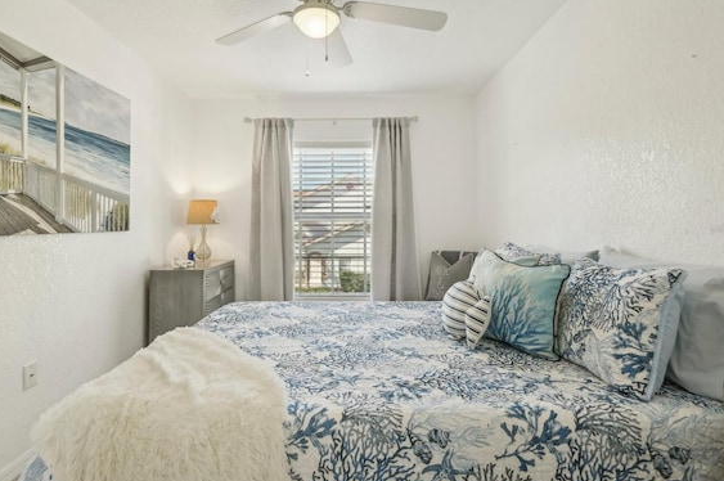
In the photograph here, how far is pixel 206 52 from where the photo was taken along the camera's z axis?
9.25 feet

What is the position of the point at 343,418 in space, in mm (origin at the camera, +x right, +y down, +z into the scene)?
(-52, 495, 1123)

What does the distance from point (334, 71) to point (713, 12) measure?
2.38 m

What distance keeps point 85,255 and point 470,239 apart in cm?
320

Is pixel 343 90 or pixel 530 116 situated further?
pixel 343 90

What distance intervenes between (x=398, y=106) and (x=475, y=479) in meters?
3.44

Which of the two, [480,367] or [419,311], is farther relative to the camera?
[419,311]

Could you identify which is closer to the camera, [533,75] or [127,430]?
[127,430]

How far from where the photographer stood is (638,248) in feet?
5.84

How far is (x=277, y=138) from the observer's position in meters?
3.81

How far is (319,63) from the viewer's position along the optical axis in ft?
9.96

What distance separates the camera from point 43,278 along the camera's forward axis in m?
2.02

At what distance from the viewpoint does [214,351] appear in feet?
5.15

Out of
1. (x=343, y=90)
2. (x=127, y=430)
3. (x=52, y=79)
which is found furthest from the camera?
(x=343, y=90)

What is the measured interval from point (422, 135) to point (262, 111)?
161 cm

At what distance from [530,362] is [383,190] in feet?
8.21

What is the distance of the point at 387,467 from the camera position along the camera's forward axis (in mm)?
1104

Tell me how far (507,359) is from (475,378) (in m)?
0.27

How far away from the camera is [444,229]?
13.0 feet

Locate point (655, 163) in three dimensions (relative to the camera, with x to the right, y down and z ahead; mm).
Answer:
(1198, -317, 1678)

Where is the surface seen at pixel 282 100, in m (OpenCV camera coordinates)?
(-0.80, -1.40, 3.88)

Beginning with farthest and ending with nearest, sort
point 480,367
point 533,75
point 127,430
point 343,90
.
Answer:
point 343,90
point 533,75
point 480,367
point 127,430

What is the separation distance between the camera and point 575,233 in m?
2.25
